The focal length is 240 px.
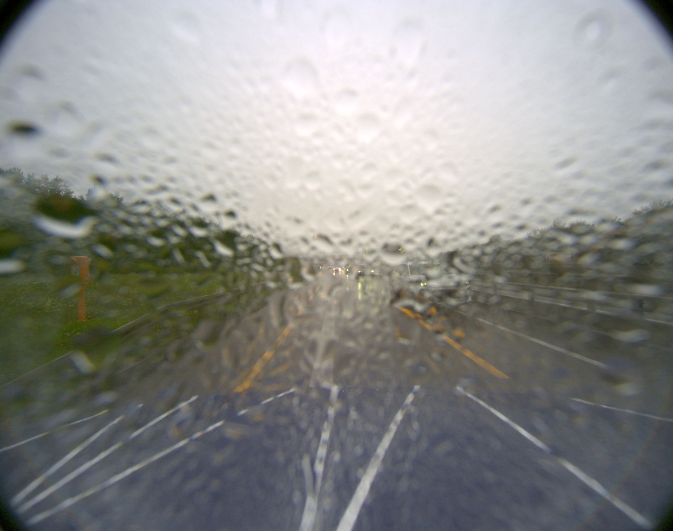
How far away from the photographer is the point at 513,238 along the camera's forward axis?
54.0 metres

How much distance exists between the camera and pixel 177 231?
42.0 m

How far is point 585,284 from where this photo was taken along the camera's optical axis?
478 inches

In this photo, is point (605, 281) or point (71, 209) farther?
point (71, 209)

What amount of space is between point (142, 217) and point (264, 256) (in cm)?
2726

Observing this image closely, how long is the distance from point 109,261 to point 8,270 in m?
9.43

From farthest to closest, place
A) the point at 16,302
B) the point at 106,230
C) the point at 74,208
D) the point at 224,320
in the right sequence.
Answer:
the point at 106,230
the point at 74,208
the point at 16,302
the point at 224,320

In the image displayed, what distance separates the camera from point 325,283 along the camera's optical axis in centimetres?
2133

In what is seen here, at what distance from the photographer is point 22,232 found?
23.9m

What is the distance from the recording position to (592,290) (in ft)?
38.8

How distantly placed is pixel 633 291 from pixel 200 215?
64.3 meters

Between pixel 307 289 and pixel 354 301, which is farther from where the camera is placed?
pixel 307 289

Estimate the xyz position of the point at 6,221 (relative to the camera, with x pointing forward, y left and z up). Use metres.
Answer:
(23.47, 32.95, 4.61)

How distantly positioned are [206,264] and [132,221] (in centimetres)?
1312

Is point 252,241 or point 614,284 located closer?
point 614,284

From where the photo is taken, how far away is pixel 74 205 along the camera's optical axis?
32953 millimetres

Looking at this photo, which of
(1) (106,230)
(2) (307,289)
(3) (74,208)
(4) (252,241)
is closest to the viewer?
(2) (307,289)

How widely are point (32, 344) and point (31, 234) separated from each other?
3370cm

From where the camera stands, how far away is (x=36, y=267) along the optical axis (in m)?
25.3

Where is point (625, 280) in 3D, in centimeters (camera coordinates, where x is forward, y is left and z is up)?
(1031, -1256, -53)

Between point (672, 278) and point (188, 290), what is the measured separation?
78.2 feet

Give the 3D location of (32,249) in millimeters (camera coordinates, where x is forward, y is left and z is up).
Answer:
(25821, 33352, 2017)

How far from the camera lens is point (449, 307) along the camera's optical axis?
8960 millimetres
